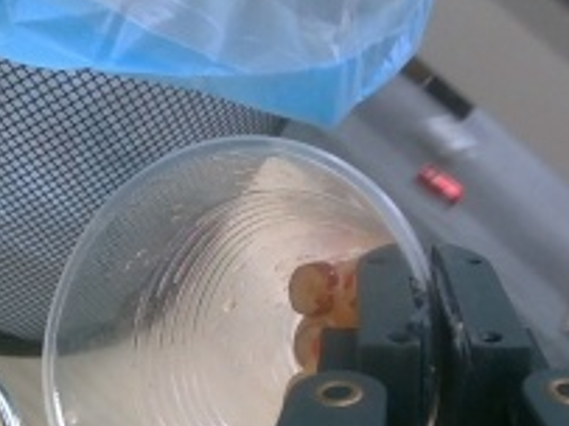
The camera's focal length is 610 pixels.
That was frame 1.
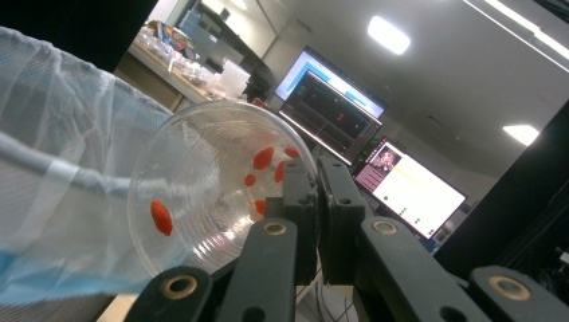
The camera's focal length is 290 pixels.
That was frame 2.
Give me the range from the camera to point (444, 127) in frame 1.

6.6ft

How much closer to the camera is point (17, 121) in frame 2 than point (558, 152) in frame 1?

3.7ft

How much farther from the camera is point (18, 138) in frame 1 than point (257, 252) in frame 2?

0.5ft

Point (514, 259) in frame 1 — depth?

5.4ft

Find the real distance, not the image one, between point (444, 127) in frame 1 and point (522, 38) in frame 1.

2.2ft

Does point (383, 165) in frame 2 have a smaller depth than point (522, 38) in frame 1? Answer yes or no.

no

